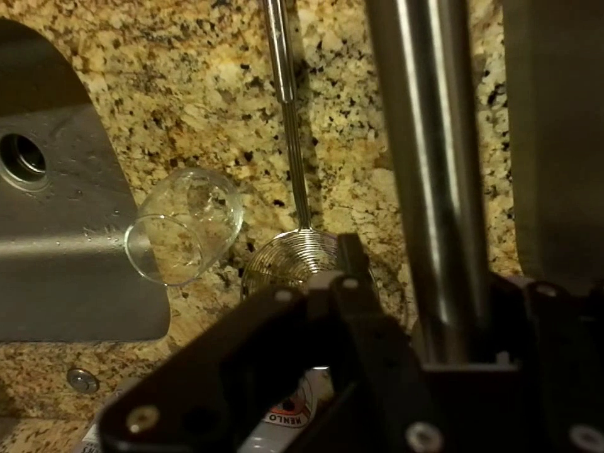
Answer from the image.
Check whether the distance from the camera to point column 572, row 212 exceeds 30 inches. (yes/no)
No.
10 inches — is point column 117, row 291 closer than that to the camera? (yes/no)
No.
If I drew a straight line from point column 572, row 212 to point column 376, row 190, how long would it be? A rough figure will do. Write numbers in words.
Six inches.
